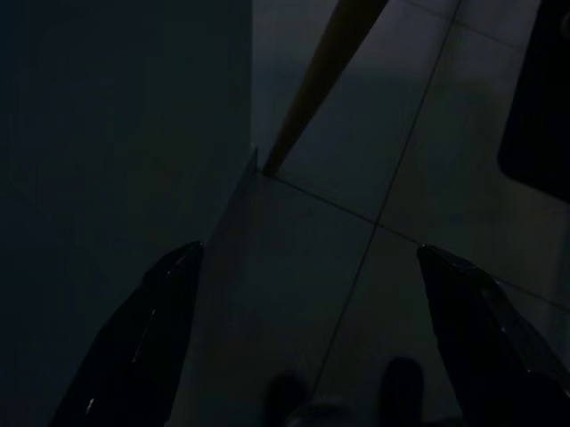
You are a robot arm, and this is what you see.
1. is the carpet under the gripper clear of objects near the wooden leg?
The floor isn't carpeted; it's tiled, with dark lines between the tiles.
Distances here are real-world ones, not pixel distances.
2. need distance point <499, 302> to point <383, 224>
About 68.2 cm
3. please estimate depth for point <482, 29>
About 89.8 cm
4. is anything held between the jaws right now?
no, nothing
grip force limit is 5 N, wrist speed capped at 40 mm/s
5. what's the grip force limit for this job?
5 N
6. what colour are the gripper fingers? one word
black
